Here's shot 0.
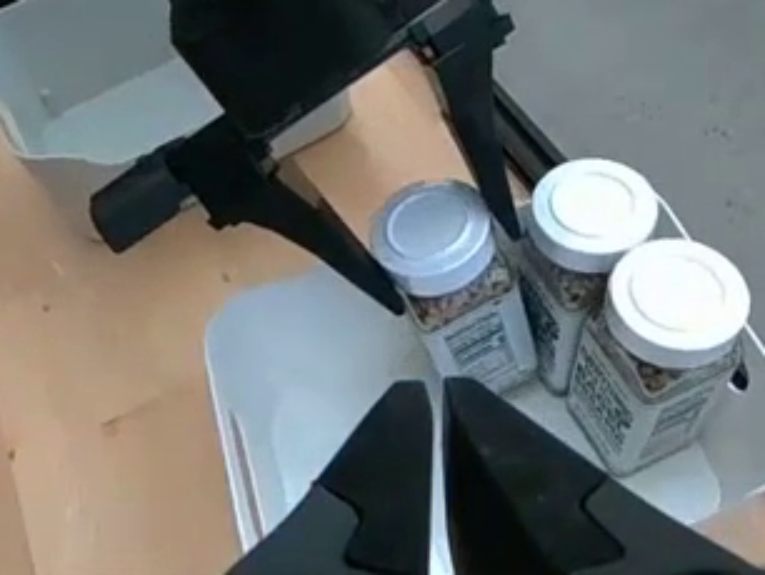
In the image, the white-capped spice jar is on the right.
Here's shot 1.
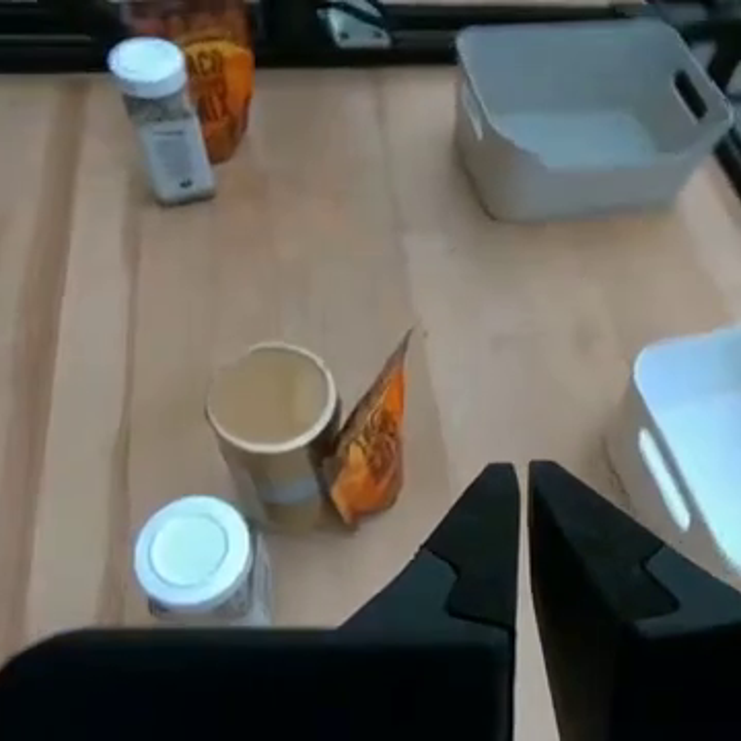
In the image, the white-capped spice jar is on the left.
